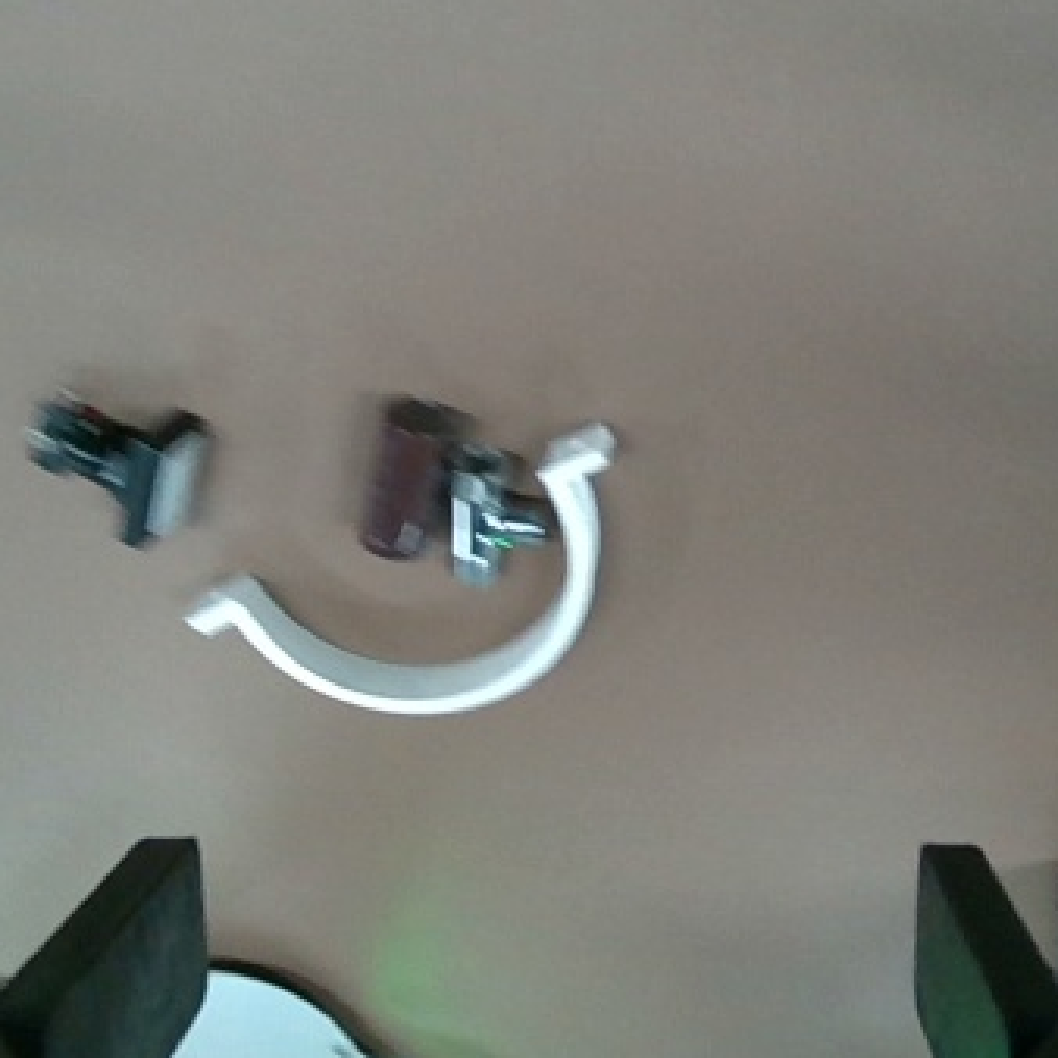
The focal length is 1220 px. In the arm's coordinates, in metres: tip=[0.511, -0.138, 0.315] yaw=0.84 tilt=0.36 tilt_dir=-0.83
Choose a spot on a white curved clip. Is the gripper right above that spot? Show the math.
White curved clip: pixel (239, 602)
Spot straight below the gripper: (634, 249)
Gap right in the image ~ -0.172 m
Gap up in the image ~ -0.150 m
Image right, in the arm's axes = (cos(yaw), sin(yaw)) = (cos(0.84), sin(0.84)) = (0.667, 0.745)
Image up, in the arm's axes = (-sin(yaw), cos(yaw)) = (-0.745, 0.667)
Move = gap right * image right + gap up * image up = -0.172 * (0.667, 0.745) + (-0.150) * (-0.745, 0.667) = (-0.003, -0.228) m
Goal = tip + move = (0.511, -0.138) + (-0.003, -0.228) = (0.508, -0.366) m
Distance to move = sqrt((-0.003)**2 + (-0.228)**2) = 0.228 m
Lined up (within 0.02 m)? 0.228 >= 0.02, so no
